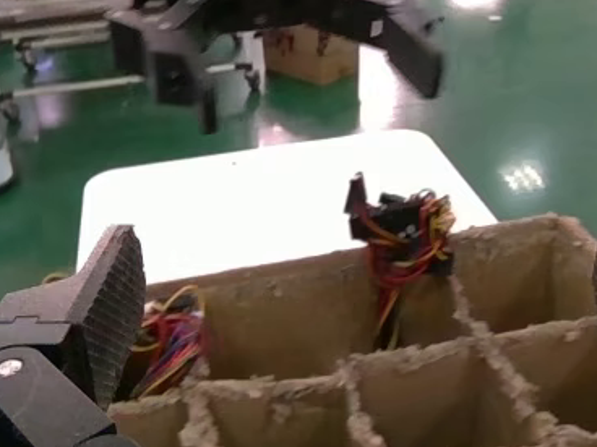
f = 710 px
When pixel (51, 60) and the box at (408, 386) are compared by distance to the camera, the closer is the box at (408, 386).
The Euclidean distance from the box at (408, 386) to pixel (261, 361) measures 0.12 m.
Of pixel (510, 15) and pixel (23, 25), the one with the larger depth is pixel (510, 15).
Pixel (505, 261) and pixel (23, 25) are 2.71 m apart.
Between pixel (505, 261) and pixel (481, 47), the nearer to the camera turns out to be pixel (505, 261).
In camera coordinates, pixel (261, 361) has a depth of 0.53 m.
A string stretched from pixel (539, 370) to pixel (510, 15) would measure 3.80 m.
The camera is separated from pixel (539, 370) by 0.46 m.
